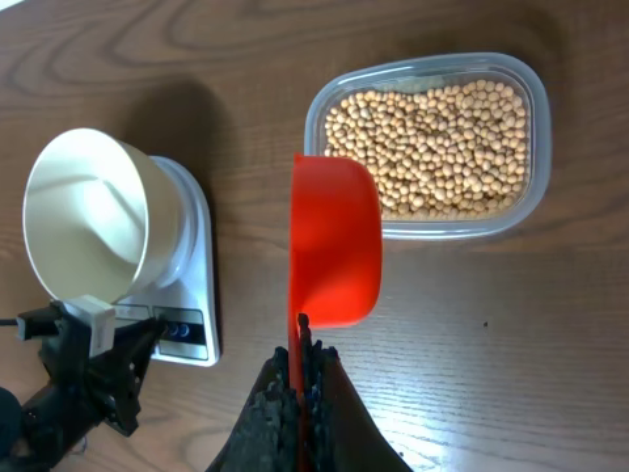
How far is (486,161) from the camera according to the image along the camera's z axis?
11.35 inches

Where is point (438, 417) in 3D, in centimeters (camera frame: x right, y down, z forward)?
(10.4, 15.3, 36.4)

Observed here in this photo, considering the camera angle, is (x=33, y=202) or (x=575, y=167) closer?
(x=575, y=167)

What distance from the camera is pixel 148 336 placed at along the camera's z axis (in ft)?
1.39

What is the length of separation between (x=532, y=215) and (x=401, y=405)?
19.2 cm

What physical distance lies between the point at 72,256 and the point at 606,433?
49.3 centimetres

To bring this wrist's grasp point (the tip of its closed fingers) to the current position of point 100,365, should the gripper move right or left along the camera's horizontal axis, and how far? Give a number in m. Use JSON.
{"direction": "left", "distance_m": 0.181}

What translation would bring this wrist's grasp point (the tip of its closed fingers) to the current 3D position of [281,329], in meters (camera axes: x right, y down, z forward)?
(-0.027, 0.058, 0.322)

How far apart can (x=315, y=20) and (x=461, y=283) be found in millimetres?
269

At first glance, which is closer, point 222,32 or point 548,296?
point 548,296

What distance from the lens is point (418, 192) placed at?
0.30m

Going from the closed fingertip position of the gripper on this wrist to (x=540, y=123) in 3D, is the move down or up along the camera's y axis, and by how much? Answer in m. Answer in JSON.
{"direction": "up", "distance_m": 0.103}

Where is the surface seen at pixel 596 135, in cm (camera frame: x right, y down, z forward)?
(20.3, -7.2, 31.5)

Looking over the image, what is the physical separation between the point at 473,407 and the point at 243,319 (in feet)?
0.74

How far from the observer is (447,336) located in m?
0.36

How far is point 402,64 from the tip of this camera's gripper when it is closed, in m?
0.26

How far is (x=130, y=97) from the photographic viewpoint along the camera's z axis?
1.578 feet

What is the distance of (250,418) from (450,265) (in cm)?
31.5

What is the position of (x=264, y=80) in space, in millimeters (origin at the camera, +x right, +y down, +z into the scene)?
(-50, -152, 413)

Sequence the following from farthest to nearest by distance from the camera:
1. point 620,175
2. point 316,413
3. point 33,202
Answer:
1. point 33,202
2. point 620,175
3. point 316,413

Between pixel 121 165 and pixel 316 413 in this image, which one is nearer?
pixel 316 413

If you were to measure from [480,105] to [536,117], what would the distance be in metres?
0.04

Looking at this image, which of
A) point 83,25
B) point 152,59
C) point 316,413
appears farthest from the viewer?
point 83,25

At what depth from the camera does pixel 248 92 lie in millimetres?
421

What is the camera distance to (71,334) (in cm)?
33.1

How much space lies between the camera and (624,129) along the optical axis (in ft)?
1.01

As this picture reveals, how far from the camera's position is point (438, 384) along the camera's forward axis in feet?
1.19
